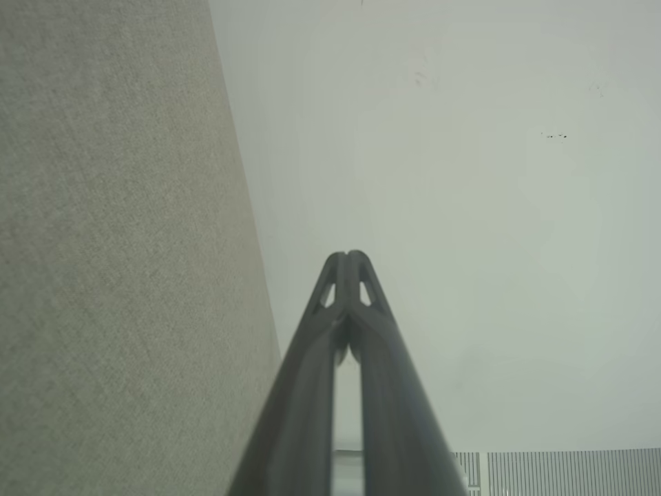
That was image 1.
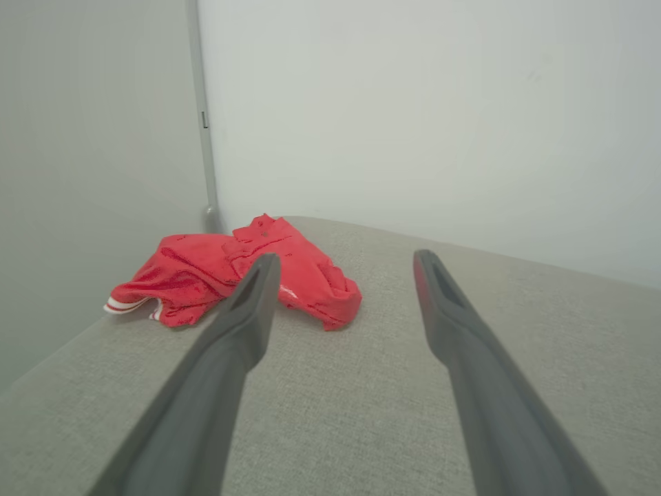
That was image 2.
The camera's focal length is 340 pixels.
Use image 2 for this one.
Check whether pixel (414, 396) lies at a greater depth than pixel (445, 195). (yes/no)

no

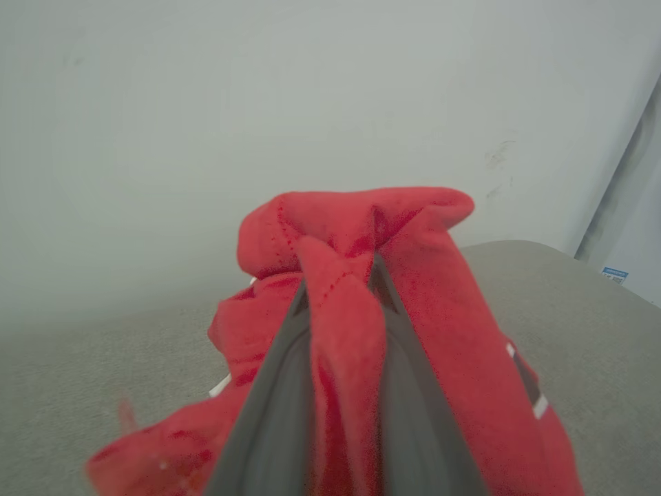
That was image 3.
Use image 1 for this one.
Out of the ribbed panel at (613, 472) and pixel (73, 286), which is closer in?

pixel (73, 286)

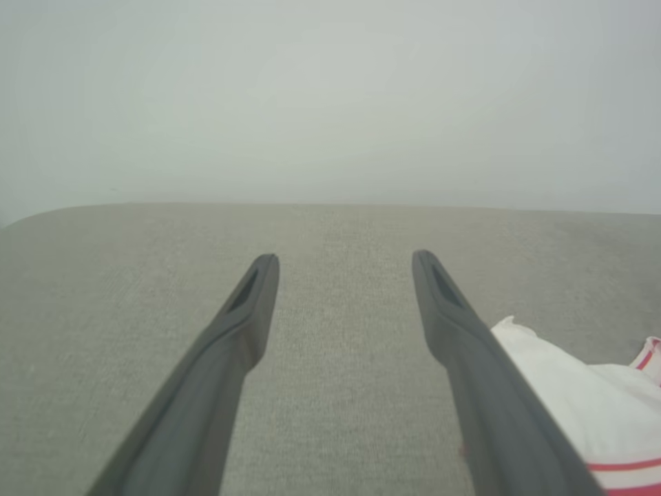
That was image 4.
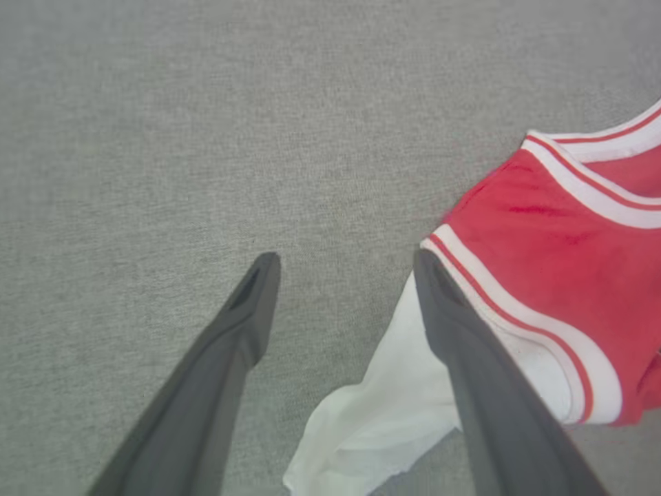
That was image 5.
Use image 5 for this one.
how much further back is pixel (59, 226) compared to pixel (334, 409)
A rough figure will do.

25 millimeters

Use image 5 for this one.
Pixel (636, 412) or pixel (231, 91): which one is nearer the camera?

pixel (636, 412)

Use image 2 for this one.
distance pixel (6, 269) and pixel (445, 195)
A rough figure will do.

714 millimeters

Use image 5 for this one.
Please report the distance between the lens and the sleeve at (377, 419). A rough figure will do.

136 millimeters

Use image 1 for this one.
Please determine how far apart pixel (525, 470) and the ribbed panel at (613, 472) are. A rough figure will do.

255 millimeters

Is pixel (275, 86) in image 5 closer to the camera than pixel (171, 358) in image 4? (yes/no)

yes

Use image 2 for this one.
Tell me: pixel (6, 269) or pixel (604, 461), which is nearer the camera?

pixel (604, 461)

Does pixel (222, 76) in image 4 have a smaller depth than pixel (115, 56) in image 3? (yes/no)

no

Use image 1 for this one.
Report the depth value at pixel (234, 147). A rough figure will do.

363 millimeters

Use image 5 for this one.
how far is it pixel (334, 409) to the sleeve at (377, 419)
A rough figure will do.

23 millimeters

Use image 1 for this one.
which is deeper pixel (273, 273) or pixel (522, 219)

pixel (273, 273)

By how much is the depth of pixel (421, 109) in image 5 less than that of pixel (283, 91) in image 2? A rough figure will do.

509 millimeters

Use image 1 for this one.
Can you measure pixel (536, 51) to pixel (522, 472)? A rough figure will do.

1138 millimeters

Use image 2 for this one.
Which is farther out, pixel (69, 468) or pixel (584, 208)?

pixel (584, 208)

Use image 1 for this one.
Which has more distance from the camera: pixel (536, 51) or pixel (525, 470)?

pixel (525, 470)

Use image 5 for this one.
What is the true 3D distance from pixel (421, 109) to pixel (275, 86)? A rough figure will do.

88 millimeters

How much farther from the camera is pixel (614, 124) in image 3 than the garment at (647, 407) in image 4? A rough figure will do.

619 millimeters

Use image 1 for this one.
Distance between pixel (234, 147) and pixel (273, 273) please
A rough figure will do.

447 millimeters

